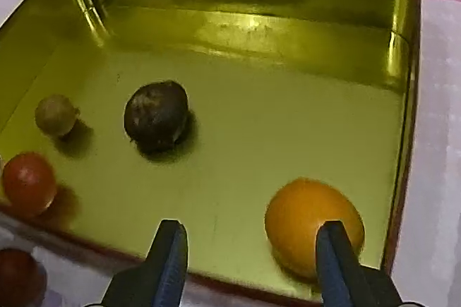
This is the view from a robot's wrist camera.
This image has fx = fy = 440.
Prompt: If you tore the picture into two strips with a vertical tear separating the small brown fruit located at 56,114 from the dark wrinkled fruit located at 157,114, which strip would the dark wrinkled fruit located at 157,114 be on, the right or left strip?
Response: Right.

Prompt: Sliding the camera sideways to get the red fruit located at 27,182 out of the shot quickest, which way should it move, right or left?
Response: Right.

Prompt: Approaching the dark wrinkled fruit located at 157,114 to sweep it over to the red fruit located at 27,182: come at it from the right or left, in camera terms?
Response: Right.

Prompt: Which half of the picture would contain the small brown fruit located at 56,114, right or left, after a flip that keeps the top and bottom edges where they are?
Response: Right.

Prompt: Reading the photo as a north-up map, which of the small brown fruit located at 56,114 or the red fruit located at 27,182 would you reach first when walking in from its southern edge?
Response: The red fruit.

